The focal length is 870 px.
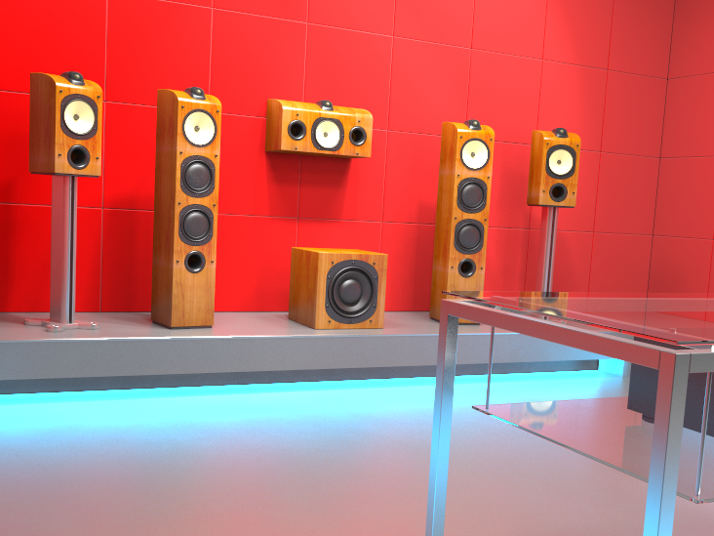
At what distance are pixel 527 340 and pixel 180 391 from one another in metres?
1.74

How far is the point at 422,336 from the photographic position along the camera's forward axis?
406 cm

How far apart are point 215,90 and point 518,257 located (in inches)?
81.3

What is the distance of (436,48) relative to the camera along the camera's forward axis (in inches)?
191

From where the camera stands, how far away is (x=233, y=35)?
4.35m

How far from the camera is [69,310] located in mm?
3654

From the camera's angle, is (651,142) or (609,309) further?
(651,142)

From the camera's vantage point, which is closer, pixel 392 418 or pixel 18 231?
pixel 392 418

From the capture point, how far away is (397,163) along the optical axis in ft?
15.8

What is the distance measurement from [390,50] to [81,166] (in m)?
1.91

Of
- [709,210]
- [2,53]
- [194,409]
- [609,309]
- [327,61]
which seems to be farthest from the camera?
[709,210]

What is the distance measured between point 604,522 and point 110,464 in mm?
1473

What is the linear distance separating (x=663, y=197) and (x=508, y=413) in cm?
447

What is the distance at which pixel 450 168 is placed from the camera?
14.6ft

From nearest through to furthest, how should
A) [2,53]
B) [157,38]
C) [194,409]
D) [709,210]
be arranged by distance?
[194,409], [2,53], [157,38], [709,210]

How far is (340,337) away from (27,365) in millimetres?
1317

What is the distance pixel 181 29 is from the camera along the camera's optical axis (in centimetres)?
424

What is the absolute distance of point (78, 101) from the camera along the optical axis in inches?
139

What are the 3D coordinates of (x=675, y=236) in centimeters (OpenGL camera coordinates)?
(202, 20, -549)

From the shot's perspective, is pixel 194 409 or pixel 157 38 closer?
pixel 194 409

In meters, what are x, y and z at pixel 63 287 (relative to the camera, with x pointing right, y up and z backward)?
(-1.22, -0.08, -3.62)

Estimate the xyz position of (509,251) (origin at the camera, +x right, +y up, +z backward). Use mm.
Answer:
(916, 98, -5189)

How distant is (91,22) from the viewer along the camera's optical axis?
406 centimetres
